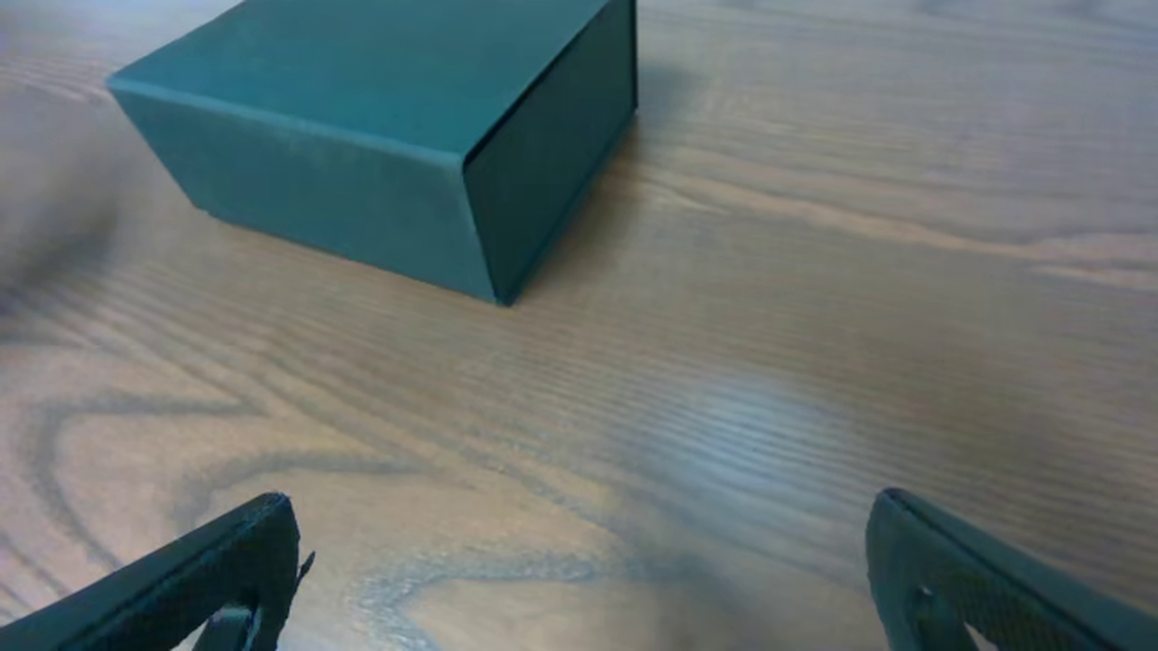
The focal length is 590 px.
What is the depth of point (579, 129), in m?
0.292
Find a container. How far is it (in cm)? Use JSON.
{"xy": [362, 125], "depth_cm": 23.2}
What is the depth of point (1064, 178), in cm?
29.9
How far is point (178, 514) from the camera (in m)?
0.231
